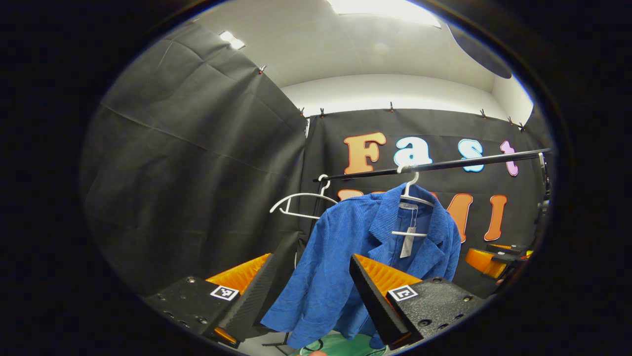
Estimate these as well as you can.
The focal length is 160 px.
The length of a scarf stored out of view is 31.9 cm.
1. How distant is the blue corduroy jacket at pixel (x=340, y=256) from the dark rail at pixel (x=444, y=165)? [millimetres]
~328 mm
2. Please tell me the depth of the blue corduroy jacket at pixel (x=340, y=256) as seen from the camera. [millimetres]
~309 mm
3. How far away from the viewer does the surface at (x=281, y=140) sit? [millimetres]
~936 mm
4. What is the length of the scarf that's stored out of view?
31.9 cm
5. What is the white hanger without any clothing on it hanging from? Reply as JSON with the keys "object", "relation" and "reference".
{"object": "empty white hanger", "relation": "hanging from", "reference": "dark rail"}
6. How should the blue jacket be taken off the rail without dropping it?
Hold its hanger near the hook and lift it up and clear of the rail.
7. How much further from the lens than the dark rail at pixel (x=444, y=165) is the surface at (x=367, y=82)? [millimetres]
~1389 mm
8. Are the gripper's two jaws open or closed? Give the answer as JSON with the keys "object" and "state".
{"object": "gripper jaws", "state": "open"}
